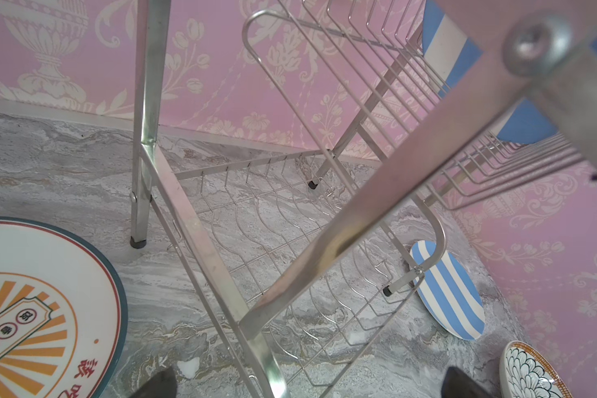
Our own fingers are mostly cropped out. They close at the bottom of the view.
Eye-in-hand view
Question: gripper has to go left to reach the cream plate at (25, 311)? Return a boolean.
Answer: true

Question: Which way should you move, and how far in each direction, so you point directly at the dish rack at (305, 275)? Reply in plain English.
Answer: Shift 2mm to the left and 19mm up.

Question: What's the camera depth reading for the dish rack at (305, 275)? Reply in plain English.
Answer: 115mm or so.

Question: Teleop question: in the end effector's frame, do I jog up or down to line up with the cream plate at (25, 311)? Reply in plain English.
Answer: It's down in the gripper's frame.

